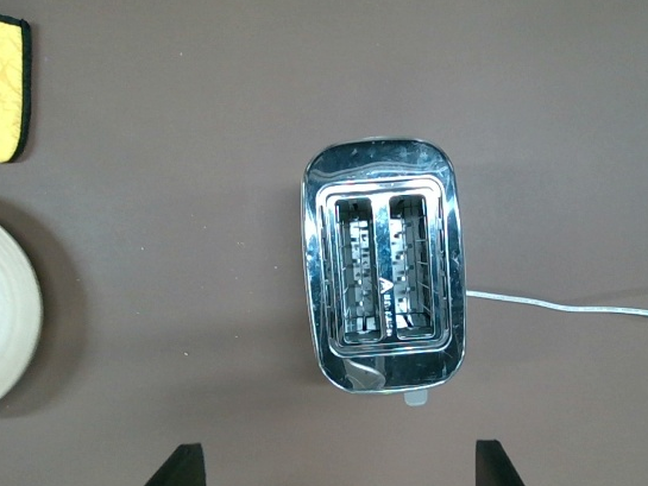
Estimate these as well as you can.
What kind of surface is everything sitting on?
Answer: A plain, smooth grey-brown surface with a few small light specks on it.
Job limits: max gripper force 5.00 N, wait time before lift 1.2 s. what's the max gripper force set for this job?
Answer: 5.00 N
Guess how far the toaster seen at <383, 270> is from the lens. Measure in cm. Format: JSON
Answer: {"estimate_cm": 44.4}
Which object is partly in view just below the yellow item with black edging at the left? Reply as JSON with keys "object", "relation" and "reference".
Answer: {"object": "round white item", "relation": "below", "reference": "yellow item with black edging"}
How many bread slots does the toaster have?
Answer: Two slots
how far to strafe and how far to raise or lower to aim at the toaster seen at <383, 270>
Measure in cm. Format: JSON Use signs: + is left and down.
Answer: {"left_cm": -2.5, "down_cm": -3.8}
